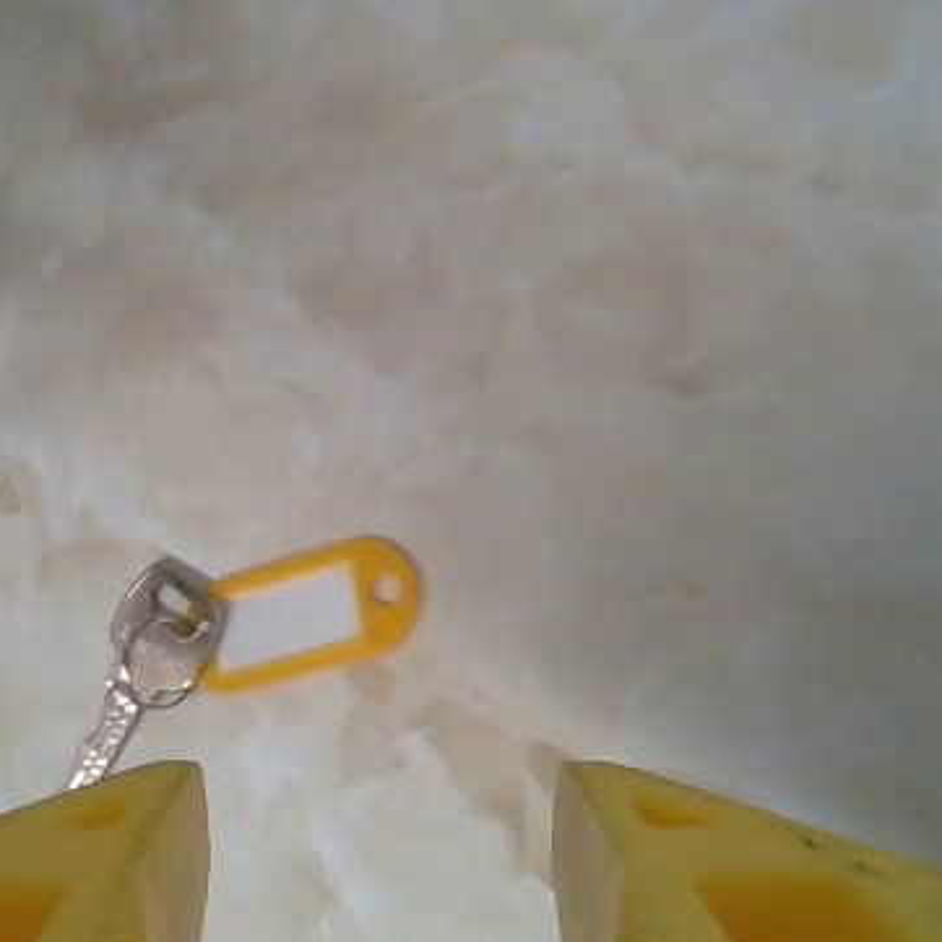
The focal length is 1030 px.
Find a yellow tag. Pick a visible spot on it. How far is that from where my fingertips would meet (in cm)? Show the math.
Where the fingertips would meet: pixel (382, 811), depth ≈ 9.3 cm
Yellow tag: pixel (331, 607), depth ≈ 19.2 cm
Forward = object depth − fingertip depth = 19.2 − 9.3 = 9.9 cm
Right of the fingertips ≈ -0.9 cm
Down from the fingertips ≈ -0.1 cm
Total distance = √(forward² + right² + down²) = √(9.9² + (-0.9)² + (-0.1)²) = 9.9 cm
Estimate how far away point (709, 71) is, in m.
0.195
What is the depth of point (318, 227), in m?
0.217
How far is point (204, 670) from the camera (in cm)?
19.7
